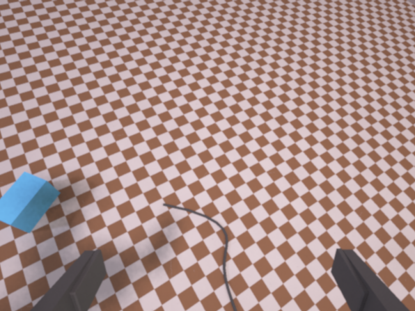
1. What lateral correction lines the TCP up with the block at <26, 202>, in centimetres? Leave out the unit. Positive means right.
-21.8
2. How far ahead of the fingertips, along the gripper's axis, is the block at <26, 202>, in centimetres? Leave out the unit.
15.7
